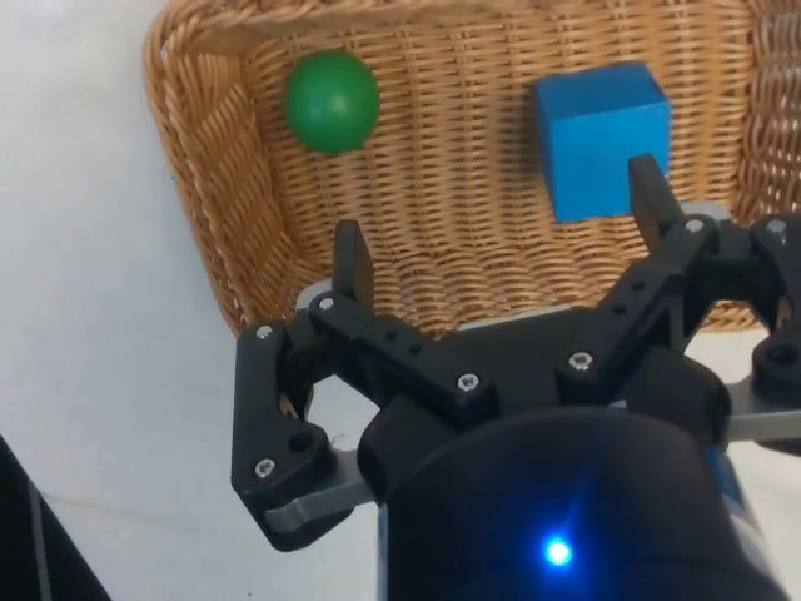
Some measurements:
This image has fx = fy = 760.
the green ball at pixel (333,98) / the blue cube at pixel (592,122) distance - 11.1 cm
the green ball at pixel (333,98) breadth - 4.2 cm
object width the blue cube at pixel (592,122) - 5.2 cm
